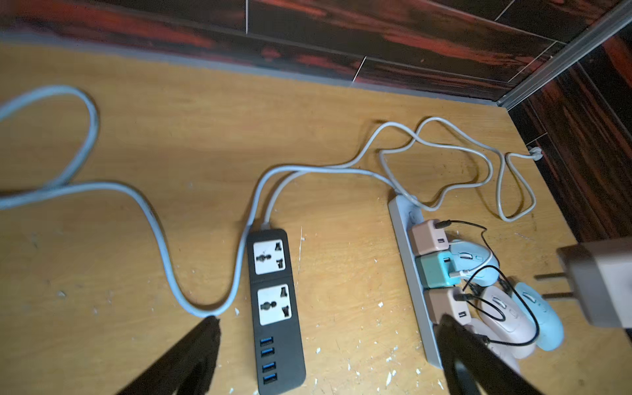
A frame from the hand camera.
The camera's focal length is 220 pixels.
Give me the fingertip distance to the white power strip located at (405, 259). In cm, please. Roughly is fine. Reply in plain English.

The gap from the gripper tips to the white power strip located at (405, 259) is around 27cm.

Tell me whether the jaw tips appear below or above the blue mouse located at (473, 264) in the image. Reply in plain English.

The jaw tips appear below the blue mouse located at (473, 264) in the image.

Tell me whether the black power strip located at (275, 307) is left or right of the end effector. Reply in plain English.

From the hand's current position, the black power strip located at (275, 307) is to the left.

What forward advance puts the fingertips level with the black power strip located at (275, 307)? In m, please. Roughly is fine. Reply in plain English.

The black power strip located at (275, 307) lies ahead of the gripper tips, along the gripper axis, by 0.10m.

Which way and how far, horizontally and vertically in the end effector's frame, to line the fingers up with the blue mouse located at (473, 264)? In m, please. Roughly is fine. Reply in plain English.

To center the blue mouse located at (473, 264) on the tool axis, the gripper moves 0.23m right and 0.15m down.

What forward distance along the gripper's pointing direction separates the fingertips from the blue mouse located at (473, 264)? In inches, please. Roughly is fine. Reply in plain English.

For the fingertips to be even with the blue mouse located at (473, 264), the arm must advance 8in.

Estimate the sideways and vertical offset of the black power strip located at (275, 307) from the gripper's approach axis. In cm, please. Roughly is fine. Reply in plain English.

In the gripper's own frame, pointing the fingers straight at the black power strip located at (275, 307) calls for a shift of 5cm left and 12cm down.

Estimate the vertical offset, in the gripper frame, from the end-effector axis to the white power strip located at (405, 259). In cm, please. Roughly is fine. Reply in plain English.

The up/down offset of the white power strip located at (405, 259) from the tool axis, in the gripper's frame, is 14cm down.

